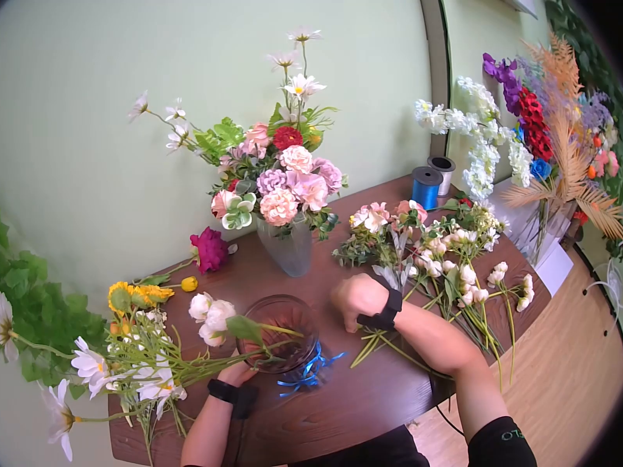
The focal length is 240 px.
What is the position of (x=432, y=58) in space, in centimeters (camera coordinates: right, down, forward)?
(37.8, -51.7, 50.0)

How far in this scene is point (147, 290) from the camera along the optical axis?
0.522 m

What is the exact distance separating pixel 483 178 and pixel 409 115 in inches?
11.55

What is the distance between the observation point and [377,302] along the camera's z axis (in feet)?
1.054

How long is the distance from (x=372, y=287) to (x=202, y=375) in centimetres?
25.4

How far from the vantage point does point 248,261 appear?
623 mm

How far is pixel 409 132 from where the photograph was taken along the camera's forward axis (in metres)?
0.662

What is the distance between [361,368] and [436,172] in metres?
0.519

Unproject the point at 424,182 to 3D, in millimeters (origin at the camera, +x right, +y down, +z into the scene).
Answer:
(290, -130, 553)

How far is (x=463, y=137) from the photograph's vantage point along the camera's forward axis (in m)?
0.668

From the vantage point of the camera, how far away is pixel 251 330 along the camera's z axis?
0.216 m

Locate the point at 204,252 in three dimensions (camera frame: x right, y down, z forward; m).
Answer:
(-0.280, 0.051, 0.583)

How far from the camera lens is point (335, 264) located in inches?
21.78

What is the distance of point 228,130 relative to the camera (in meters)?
0.360

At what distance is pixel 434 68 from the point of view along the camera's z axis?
1.696 ft

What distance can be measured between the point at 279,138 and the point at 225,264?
422mm
